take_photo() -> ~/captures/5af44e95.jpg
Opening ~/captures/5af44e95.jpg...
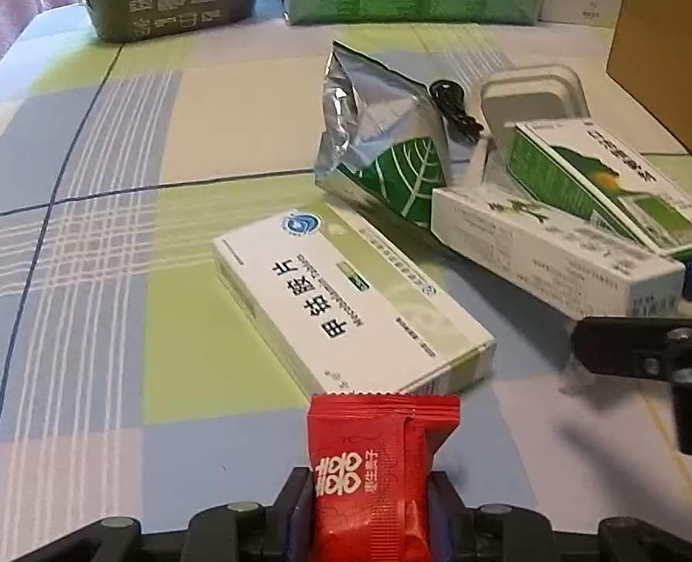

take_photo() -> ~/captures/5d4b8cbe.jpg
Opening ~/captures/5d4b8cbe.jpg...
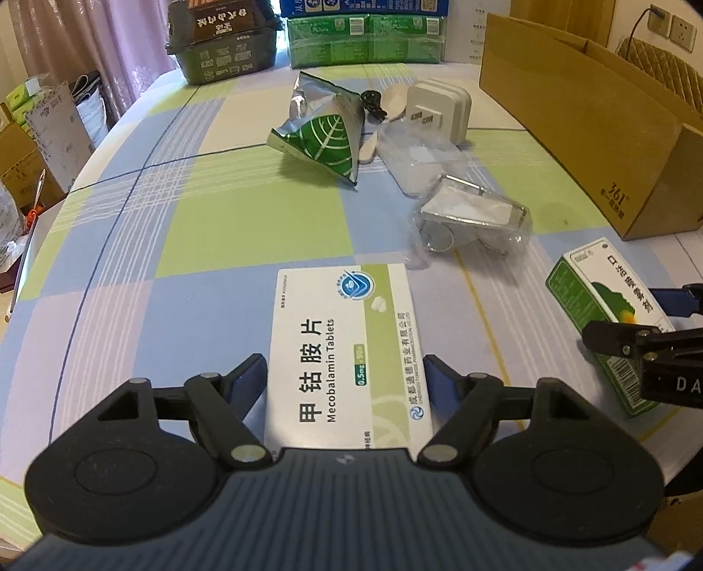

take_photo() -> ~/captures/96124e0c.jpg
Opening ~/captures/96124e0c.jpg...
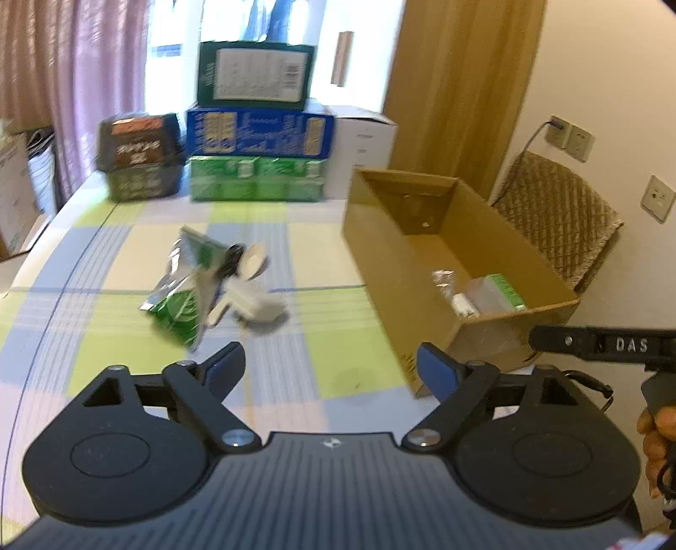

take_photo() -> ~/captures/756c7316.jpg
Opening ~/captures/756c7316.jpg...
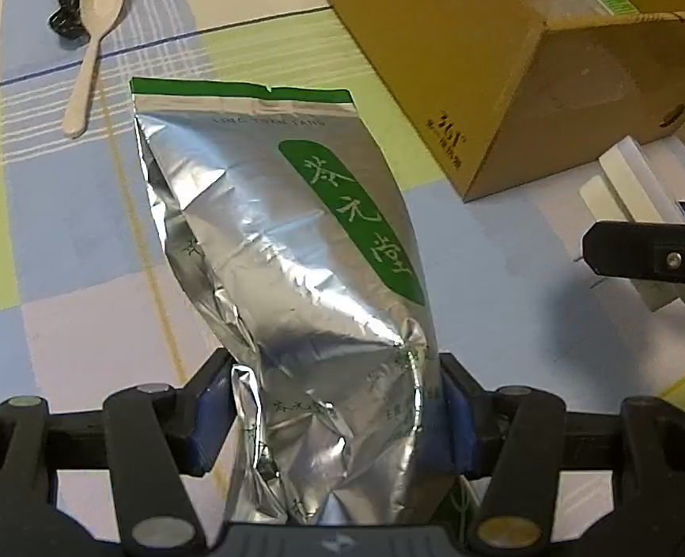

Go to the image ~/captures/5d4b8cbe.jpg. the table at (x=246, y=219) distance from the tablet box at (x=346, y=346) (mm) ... 150
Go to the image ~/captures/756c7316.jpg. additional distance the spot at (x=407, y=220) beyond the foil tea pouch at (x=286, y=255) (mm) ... 22
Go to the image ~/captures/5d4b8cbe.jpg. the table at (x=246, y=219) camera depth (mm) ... 246
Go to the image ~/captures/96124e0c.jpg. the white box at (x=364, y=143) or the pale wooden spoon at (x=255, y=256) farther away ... white box
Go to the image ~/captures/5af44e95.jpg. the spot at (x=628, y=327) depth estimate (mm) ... 161
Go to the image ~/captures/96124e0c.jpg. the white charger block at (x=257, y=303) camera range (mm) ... 342
